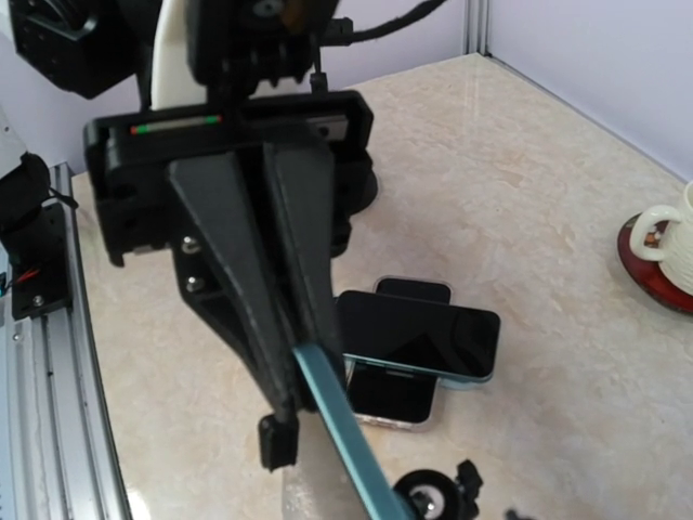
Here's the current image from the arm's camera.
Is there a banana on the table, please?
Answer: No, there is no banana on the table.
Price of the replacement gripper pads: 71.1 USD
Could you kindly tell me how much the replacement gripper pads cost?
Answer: 71.1 USD
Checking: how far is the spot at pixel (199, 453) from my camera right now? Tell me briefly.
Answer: 43.0 cm or so.
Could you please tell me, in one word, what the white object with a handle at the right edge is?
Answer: Cup
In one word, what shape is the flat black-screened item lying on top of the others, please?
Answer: Rectangular
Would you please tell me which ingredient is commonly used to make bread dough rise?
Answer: Yeast
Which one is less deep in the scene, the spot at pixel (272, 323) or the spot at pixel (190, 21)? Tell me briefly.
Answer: The spot at pixel (190, 21), by the look of it.
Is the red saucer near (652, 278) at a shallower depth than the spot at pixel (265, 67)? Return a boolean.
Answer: False
